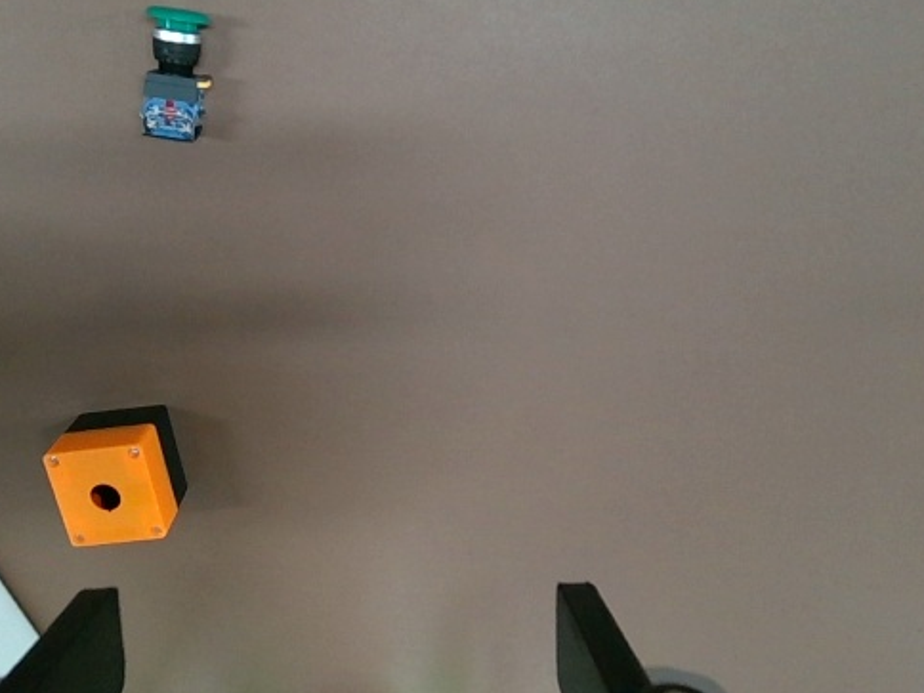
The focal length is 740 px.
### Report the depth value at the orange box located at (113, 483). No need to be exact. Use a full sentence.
The orange box is at a depth of 52 cm.

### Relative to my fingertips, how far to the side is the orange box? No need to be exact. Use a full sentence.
Seen from the wrist camera, the orange box is offset from the fingertips by 18 cm to the left.

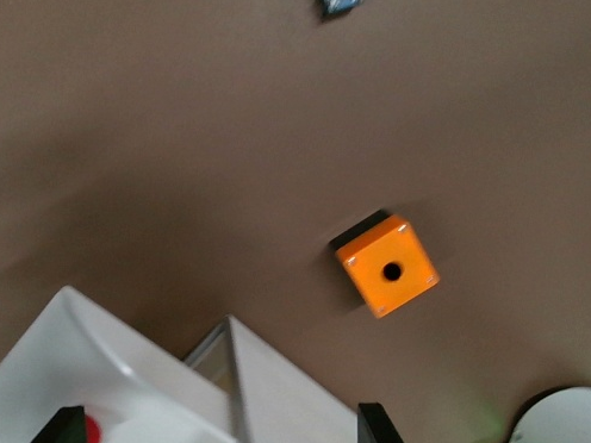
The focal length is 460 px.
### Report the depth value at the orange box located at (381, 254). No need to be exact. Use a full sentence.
The orange box is at a depth of 46 cm.

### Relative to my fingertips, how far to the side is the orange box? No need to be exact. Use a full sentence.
Seen from the wrist camera, the orange box is offset from the fingertips by 14 cm to the right.

